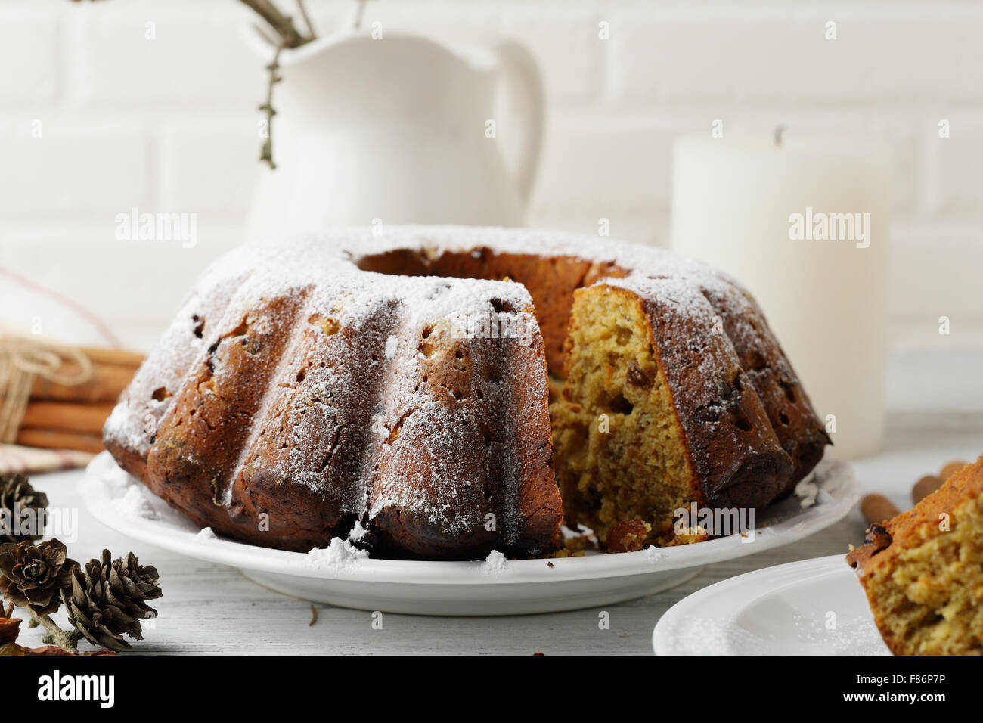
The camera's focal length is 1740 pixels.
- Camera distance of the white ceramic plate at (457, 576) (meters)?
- 0.55 m
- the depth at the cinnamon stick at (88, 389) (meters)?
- 0.77 m
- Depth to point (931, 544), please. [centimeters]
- 51 cm
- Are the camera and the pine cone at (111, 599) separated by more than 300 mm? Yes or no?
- yes
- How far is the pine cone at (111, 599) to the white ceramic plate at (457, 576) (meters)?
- 0.11 m
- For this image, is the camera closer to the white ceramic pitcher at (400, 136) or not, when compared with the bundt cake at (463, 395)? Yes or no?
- no
